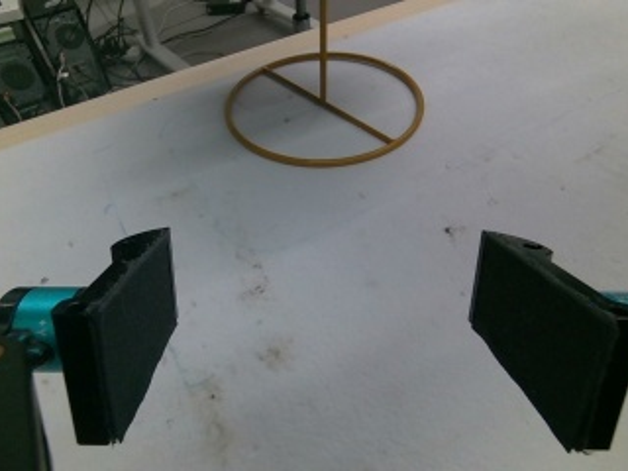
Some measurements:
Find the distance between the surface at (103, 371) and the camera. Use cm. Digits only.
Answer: 6.5
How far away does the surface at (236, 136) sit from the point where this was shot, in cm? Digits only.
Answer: 32.6
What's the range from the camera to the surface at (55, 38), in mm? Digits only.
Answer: 1298
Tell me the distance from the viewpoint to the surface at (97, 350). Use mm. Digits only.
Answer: 64
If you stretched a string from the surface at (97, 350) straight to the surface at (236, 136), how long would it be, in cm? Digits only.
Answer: 28.0
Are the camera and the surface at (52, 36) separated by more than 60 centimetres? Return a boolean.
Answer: True
